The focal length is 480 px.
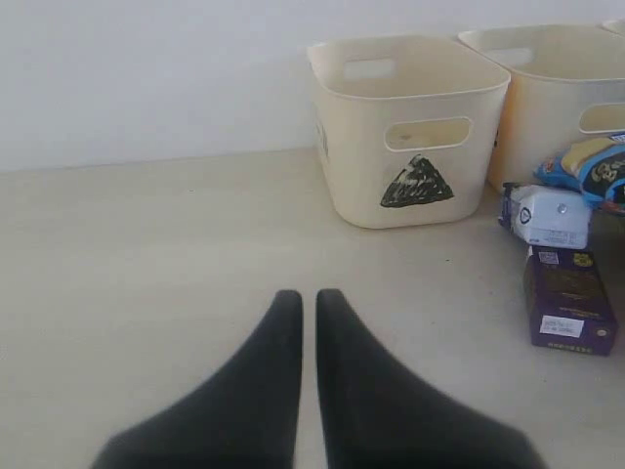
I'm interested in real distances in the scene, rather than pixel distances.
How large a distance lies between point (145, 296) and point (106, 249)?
3.80 inches

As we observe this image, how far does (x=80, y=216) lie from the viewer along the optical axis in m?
0.545

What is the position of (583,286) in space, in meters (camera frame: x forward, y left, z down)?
(0.354, -0.199, 0.054)

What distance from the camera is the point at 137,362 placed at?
1.173 feet

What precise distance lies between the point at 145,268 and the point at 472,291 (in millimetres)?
296

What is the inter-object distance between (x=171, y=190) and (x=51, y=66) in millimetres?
210

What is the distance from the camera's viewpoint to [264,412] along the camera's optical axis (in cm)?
6.2

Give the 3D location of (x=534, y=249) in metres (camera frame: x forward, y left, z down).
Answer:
(0.394, -0.182, 0.030)

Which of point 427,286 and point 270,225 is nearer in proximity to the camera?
point 427,286

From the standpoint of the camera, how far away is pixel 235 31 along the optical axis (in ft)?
1.953

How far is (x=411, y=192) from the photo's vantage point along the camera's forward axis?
1.517ft

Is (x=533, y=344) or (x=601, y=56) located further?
(x=601, y=56)

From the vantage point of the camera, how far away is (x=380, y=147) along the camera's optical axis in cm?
42.9

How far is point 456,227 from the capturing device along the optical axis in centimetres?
49.3

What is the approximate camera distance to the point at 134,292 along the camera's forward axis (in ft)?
1.399

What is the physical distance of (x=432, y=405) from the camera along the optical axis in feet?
0.212

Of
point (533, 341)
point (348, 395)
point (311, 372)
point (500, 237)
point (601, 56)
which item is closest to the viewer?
point (348, 395)

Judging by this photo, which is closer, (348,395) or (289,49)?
(348,395)

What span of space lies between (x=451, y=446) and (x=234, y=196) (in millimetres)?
531

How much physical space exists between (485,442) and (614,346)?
0.366 metres

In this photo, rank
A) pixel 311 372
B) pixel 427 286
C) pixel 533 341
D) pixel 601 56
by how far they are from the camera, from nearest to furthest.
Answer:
pixel 311 372, pixel 533 341, pixel 427 286, pixel 601 56

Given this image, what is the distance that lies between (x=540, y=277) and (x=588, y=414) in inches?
3.88

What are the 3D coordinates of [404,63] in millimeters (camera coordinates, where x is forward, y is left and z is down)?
(633, -124, -196)
